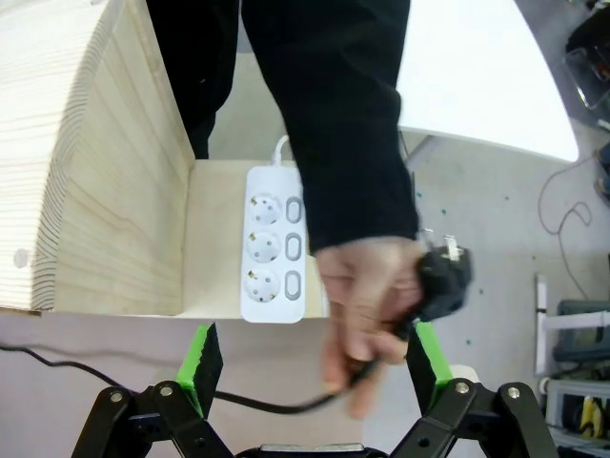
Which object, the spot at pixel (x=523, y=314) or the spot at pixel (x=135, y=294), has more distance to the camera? The spot at pixel (x=523, y=314) is further away.
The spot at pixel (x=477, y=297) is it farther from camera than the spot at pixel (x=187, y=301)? yes
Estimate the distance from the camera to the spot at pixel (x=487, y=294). Approximately 1.46 m.
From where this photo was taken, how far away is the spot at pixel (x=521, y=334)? Its depth is about 1.44 m.
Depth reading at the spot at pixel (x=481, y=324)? Roughly 1.42 m.
